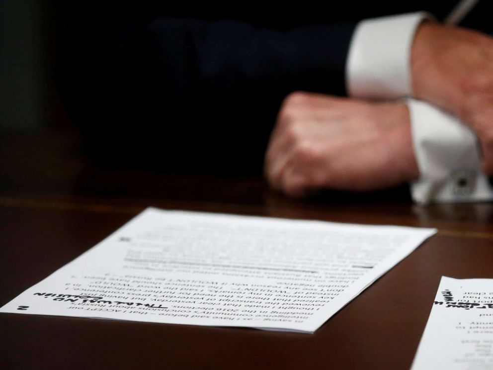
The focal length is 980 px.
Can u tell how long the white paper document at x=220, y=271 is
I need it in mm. 291 millimeters.
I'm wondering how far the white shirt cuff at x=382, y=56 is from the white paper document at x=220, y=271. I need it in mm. 323 millimeters.
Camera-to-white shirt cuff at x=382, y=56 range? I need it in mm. 885 millimeters.
